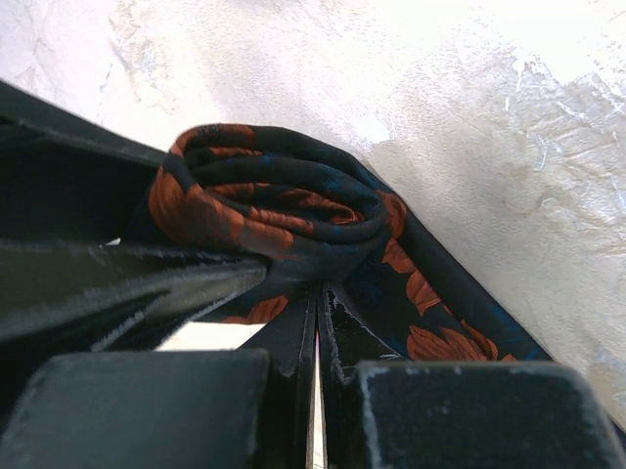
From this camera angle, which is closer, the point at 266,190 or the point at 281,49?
the point at 266,190

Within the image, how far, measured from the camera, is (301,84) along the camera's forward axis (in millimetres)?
169

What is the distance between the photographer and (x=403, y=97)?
5.67 inches

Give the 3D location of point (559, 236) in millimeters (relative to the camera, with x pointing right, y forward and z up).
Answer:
(76, 122, 1)

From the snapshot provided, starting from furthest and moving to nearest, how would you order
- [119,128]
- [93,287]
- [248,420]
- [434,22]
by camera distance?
[119,128] → [434,22] → [93,287] → [248,420]

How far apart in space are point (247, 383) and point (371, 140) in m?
0.135

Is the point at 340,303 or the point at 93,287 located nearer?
the point at 93,287

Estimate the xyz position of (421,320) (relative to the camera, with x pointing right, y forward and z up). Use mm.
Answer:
(37, 144, -30)

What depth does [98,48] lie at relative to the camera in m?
0.262

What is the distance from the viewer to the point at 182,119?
22.1 centimetres

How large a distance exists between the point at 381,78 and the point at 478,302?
9.1cm

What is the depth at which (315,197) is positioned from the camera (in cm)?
13.4

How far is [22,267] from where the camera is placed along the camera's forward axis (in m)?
0.064

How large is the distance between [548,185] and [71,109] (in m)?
0.332

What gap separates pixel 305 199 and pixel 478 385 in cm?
10.5

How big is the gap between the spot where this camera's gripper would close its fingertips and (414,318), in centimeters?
3.9

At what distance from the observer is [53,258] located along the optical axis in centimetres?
6.9

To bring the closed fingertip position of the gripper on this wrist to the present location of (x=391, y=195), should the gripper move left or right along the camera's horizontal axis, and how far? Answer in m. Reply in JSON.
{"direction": "right", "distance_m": 0.029}

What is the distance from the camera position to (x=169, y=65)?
0.722ft

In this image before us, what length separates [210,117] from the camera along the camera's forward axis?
0.207 meters

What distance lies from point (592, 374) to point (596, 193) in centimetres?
5.8

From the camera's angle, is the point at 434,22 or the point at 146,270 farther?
the point at 434,22

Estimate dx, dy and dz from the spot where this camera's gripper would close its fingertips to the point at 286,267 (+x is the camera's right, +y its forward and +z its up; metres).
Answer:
(-0.010, -0.028, 0.009)

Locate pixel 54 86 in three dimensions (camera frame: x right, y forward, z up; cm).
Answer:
(-21.7, 30.9, 12.5)

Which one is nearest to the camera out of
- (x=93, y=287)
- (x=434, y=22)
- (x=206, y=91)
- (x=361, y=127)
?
(x=93, y=287)

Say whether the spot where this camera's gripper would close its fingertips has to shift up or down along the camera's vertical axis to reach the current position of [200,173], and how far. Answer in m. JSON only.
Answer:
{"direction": "up", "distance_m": 0.037}

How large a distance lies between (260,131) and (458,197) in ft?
0.240
